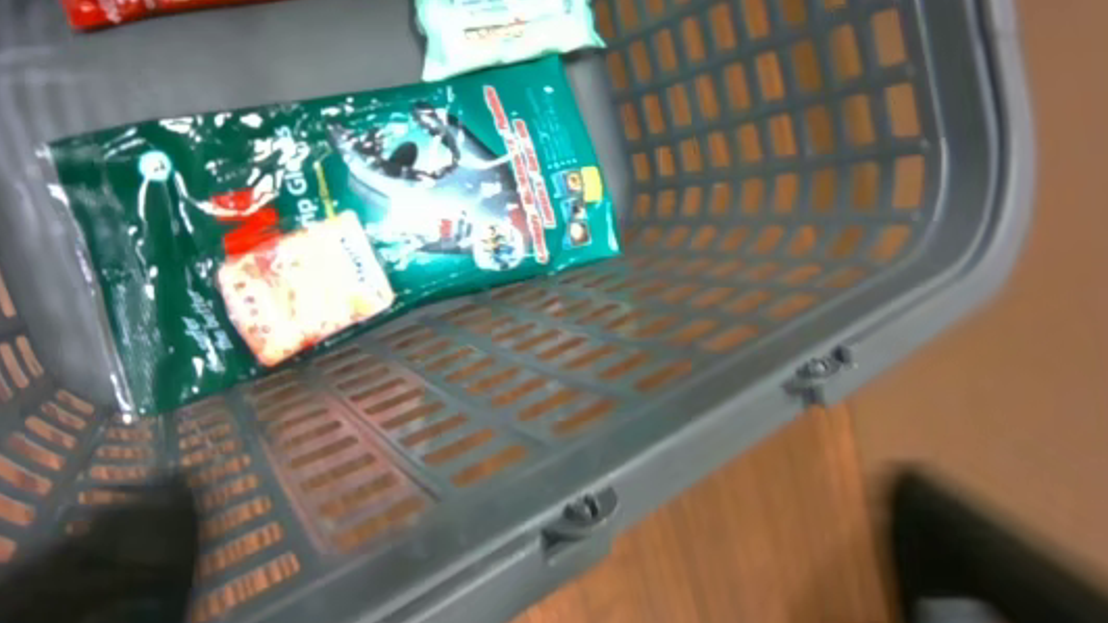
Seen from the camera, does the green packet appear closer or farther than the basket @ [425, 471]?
farther
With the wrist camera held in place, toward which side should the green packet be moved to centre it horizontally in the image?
right
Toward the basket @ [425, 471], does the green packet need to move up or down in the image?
down
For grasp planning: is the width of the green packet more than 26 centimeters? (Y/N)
N.
